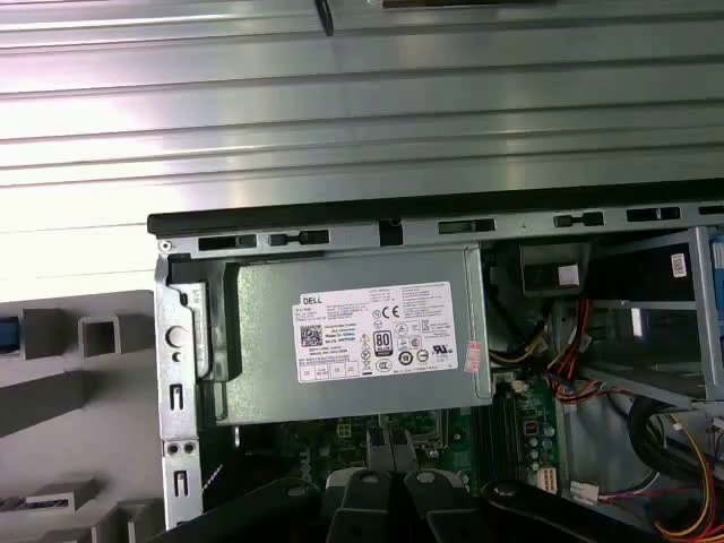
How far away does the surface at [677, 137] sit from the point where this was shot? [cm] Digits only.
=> 39
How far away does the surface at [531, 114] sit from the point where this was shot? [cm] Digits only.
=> 39
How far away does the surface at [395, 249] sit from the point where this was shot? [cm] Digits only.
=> 21
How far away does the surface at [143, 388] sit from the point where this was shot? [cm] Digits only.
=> 36
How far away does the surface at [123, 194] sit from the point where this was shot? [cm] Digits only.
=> 37
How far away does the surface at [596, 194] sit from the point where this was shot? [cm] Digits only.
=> 21
